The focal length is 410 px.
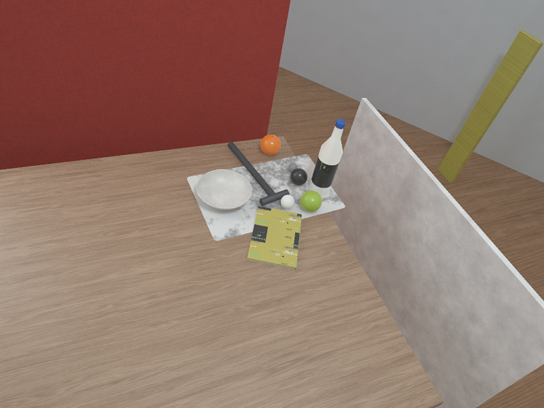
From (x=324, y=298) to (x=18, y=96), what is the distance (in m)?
1.202

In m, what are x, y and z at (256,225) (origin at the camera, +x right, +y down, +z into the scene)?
(-0.050, 0.070, 1.348)

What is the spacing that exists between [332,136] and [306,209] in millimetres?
259

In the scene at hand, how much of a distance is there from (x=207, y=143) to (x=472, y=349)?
1.301 meters

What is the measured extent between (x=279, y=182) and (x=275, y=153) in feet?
0.464

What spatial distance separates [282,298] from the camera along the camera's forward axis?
3.907 ft

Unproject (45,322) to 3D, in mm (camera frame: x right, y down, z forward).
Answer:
(-571, 300, 1042)

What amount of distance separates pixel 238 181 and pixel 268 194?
11.6 cm

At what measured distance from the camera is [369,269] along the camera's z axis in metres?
1.906

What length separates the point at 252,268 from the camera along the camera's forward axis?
4.092 ft

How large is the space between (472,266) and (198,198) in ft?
3.044

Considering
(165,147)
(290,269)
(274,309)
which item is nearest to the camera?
(274,309)

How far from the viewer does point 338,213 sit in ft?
6.837

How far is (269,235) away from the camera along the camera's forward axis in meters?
1.327

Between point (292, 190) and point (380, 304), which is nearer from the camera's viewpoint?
point (380, 304)

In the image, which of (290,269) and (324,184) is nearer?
(290,269)

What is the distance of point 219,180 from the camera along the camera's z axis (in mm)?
1463

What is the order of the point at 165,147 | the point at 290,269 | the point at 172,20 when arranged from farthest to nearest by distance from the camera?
the point at 165,147, the point at 172,20, the point at 290,269

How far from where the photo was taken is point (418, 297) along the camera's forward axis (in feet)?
5.292

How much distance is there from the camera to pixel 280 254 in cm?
128.2

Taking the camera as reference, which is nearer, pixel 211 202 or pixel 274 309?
pixel 274 309

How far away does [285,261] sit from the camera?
1.267 m

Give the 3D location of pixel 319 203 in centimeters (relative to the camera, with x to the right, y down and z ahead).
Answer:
(16.1, -0.1, 140.4)
